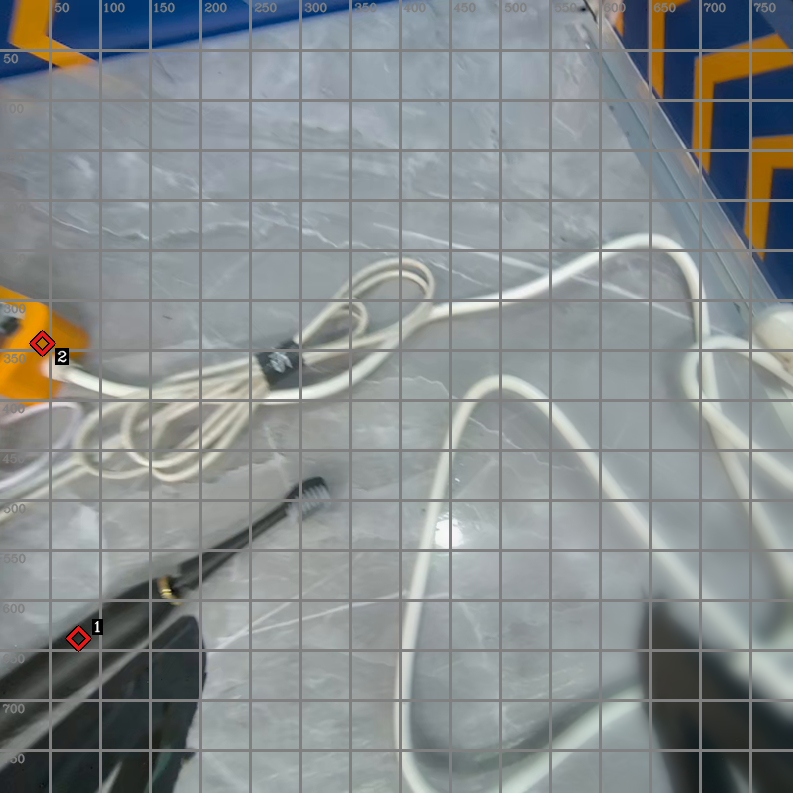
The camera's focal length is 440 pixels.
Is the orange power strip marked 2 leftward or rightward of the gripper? Left.
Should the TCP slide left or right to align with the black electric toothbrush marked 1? Left.
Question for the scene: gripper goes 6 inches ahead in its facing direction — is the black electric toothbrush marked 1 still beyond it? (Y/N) N.
